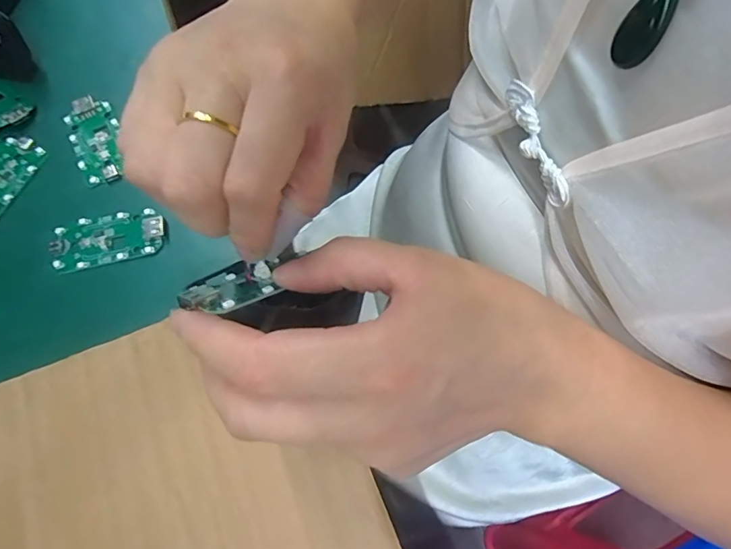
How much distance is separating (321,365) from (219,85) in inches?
3.58

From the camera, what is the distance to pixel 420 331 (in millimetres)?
139

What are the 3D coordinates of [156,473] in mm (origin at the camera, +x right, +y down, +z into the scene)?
(-99, 94, 229)

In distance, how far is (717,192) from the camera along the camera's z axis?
0.157 metres

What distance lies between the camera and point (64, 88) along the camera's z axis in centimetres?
32.0

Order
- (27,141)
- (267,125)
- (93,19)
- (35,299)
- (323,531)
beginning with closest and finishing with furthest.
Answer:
(267,125) → (323,531) → (35,299) → (27,141) → (93,19)

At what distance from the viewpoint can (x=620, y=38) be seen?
0.172 meters

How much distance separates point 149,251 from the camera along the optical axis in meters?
0.275

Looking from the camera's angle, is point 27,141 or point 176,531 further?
point 27,141

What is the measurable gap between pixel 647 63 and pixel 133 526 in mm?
290

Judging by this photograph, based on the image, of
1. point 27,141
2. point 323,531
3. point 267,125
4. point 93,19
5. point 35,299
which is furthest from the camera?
point 93,19

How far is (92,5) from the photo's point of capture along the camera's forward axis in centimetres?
35.8

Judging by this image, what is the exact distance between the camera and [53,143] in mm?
305

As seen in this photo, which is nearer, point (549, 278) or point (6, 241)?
point (549, 278)

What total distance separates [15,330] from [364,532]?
0.215 m

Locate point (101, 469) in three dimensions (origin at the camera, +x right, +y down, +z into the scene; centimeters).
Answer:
(-12.5, 9.3, 23.0)

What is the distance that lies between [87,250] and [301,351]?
0.659 feet

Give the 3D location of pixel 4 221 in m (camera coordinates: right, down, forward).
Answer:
(-0.211, -0.031, 0.288)

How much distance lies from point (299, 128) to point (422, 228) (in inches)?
7.72

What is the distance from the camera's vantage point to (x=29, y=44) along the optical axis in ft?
1.097

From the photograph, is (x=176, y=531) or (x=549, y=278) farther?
(x=549, y=278)

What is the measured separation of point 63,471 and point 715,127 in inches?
12.12

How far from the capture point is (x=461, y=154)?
0.300 metres
